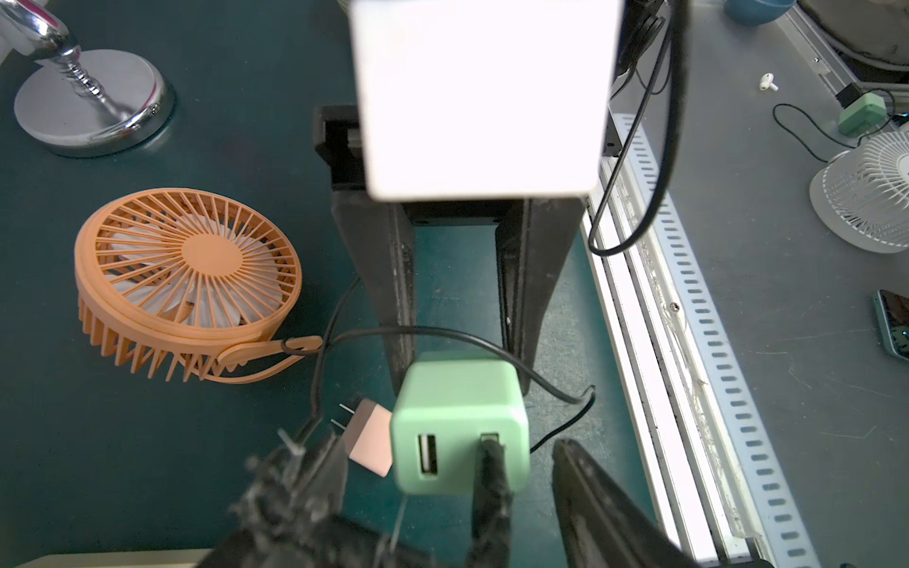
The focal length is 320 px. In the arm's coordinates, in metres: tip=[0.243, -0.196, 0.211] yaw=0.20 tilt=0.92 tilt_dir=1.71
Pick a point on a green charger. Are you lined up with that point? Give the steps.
Green charger: at (460, 422)
Where the gripper would land, going straight down: (450, 456)
Gap right in the image ≈ 0.003 m
Gap up in the image ≈ 0.009 m
Image right, in the arm's axes = (cos(yaw), sin(yaw)) = (cos(0.20), sin(0.20)) = (0.980, 0.199)
Image up, in the arm's axes = (-sin(yaw), cos(yaw)) = (-0.199, 0.980)
Move = gap right × image right + gap up × image up = 0.003 × (0.980, 0.199) + 0.009 × (-0.199, 0.980) = (0.001, 0.009) m
Target = tip + move = (0.243, -0.196) + (0.001, 0.009) = (0.244, -0.187) m
Length of the move = √(0.001² + 0.009²) = 0.009 m
Lined up (within 0.02 m)? 0.009 < 0.02, so yes
